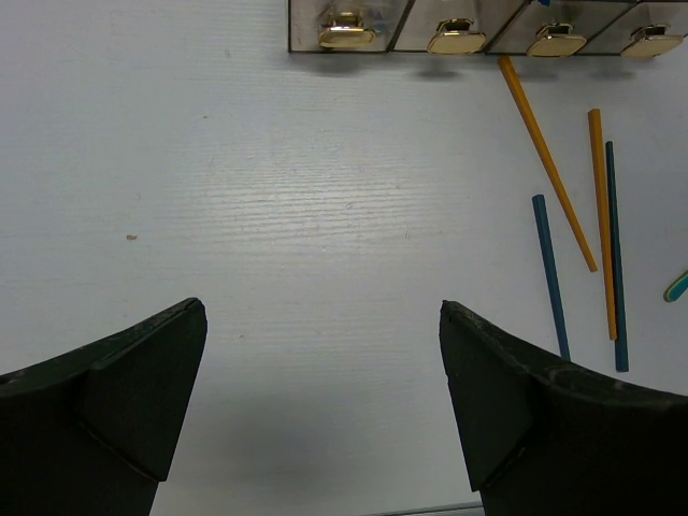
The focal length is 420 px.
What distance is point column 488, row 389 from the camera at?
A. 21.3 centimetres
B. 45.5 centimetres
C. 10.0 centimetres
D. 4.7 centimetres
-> C.
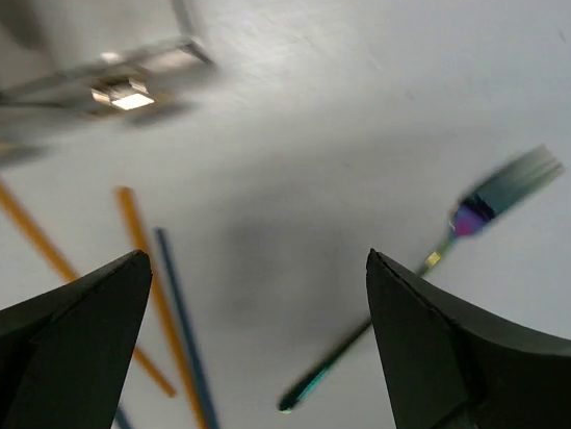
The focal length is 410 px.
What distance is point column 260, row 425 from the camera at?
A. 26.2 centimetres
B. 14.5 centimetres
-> A.
